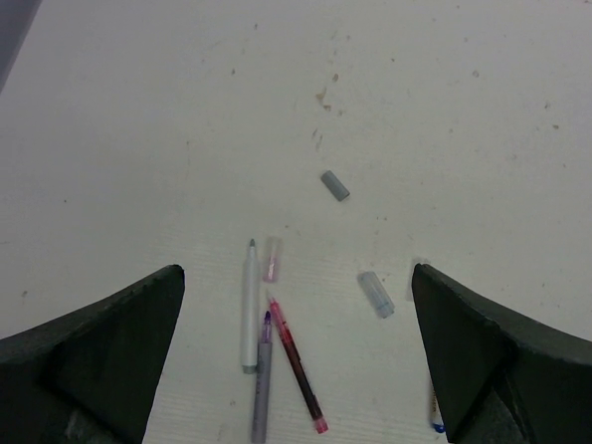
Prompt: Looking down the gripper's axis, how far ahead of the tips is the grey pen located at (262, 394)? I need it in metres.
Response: About 0.014 metres, forward only.

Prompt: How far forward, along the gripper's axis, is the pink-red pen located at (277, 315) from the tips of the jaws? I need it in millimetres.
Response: 71 millimetres along the approach axis.

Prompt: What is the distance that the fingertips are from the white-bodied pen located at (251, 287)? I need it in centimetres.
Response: Approximately 19.6 centimetres.

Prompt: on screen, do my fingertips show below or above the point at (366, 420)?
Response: The fingertips appear above the point at (366, 420) in the frame.

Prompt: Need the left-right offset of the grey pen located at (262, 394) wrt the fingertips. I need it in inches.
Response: I'd say 1.6 inches left.

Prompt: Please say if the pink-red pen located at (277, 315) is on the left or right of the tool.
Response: It's left for the pink-red pen located at (277, 315).

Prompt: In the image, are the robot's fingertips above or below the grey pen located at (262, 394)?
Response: In the image, the robot's fingertips are above the grey pen located at (262, 394).

